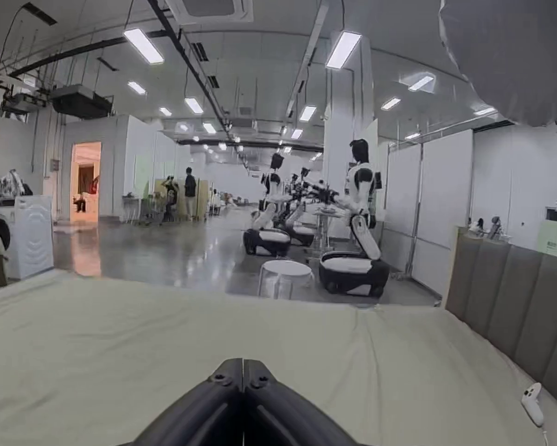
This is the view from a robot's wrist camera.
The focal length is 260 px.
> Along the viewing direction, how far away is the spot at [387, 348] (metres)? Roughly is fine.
0.7
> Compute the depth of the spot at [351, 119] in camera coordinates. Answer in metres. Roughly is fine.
6.0
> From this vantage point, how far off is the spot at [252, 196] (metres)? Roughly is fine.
8.0
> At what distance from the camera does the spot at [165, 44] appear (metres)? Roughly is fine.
5.8
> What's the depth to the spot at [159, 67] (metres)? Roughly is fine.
6.9
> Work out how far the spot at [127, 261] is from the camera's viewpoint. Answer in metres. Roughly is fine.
3.2
